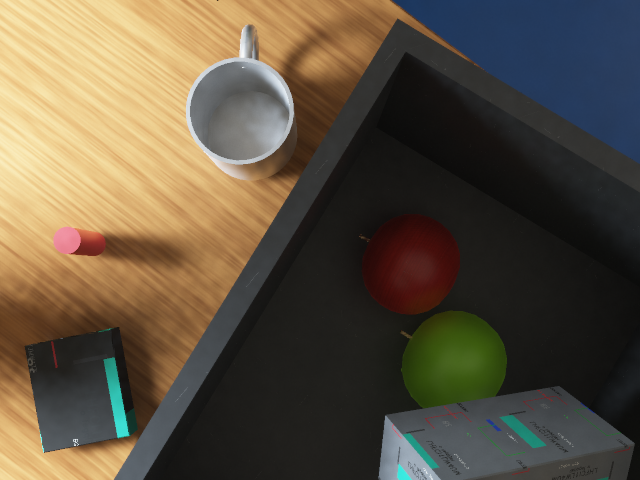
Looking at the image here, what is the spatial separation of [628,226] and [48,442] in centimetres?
46.3

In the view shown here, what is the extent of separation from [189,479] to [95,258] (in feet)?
0.66

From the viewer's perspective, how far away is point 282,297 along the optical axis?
632 mm

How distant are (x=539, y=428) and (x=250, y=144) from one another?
0.33m

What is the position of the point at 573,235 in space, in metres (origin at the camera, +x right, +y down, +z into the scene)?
(0.200, -0.004, 0.598)

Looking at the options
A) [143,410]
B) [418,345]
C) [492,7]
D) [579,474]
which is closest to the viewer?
[579,474]

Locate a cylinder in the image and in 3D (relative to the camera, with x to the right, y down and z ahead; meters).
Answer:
[79,242], at (-0.181, 0.002, 0.570)

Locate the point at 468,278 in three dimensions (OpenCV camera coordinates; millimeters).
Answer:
(124, 32, 633)

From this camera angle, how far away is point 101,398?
0.60 metres

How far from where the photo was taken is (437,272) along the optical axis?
0.56 meters

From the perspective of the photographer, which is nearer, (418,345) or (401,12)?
(418,345)

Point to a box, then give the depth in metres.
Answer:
(81,389), 0.604 metres

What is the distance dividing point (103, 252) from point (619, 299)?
1.425 ft

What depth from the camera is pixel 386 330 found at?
63.1 centimetres

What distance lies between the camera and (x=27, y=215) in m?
0.64

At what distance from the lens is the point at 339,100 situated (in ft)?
2.11

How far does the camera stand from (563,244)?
63.5cm

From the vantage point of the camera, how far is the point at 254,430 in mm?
627
